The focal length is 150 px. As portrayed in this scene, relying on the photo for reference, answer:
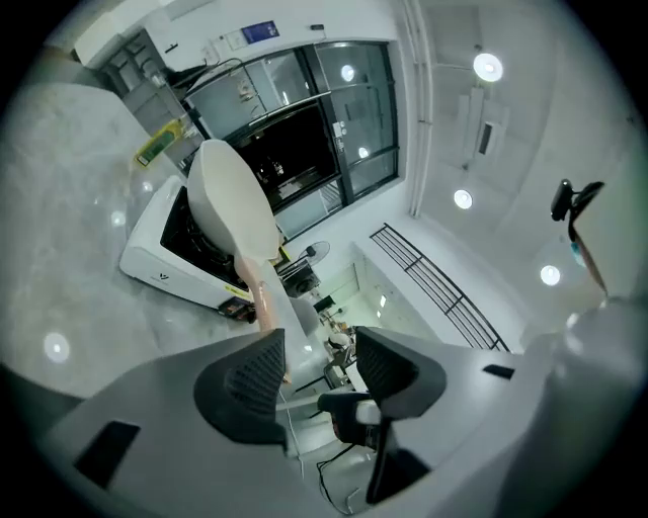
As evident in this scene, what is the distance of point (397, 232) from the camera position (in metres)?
4.124

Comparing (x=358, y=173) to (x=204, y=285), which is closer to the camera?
(x=204, y=285)

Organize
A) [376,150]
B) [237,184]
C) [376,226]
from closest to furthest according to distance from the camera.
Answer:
[237,184] → [376,150] → [376,226]

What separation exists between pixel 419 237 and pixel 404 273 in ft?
4.063

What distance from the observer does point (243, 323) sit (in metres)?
0.345

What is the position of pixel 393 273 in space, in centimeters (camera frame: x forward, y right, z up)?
(370.7, 176.8, -43.6)

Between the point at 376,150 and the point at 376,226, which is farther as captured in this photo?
the point at 376,226

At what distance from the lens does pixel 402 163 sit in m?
3.315

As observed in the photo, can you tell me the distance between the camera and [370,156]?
305.6cm

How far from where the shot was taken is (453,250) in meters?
3.449

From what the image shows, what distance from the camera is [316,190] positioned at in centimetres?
298.2

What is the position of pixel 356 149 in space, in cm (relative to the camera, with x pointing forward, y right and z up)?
(280.6, 68.9, 227.3)

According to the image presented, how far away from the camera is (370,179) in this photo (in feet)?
11.557

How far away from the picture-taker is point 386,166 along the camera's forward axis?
135.59 inches

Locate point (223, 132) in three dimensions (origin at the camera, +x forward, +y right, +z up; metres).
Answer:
(1.455, -1.325, 1.642)

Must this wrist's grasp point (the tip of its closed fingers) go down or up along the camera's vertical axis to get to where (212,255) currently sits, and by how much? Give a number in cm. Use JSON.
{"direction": "up", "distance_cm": 5.6}

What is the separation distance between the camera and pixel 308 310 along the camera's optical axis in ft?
3.433

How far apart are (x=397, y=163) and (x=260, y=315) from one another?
4.593m

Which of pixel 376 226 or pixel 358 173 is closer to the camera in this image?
pixel 358 173

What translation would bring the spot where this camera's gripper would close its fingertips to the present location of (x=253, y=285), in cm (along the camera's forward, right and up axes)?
(10.0, -11.1, 1.1)

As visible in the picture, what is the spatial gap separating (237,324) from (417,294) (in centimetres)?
392.8

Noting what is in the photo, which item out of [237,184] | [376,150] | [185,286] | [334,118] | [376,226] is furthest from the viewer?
[376,226]

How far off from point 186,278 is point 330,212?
12.082 feet

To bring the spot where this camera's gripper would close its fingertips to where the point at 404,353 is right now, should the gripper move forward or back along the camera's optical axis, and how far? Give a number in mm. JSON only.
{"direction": "back", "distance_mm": 57}

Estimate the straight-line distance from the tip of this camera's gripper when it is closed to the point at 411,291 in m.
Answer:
3.967

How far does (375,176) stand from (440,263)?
2807 mm

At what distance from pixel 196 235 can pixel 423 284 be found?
4174 mm
